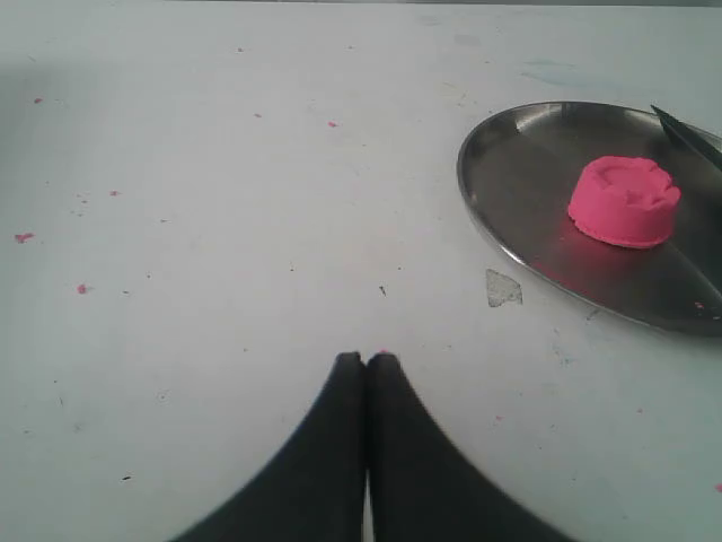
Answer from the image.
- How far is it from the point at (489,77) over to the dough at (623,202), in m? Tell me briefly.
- About 0.249 m.
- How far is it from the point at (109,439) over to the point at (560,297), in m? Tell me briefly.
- About 0.237 m.
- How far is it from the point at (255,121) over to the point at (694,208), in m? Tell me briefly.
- About 0.326 m.
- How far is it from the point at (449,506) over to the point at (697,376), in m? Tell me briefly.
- About 0.267 m.
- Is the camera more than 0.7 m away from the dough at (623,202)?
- No.
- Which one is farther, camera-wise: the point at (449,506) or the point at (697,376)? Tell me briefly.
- Probably the point at (697,376).
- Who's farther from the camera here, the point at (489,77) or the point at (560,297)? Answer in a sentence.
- The point at (489,77) is farther.
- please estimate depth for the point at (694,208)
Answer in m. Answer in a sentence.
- That's 0.382 m.
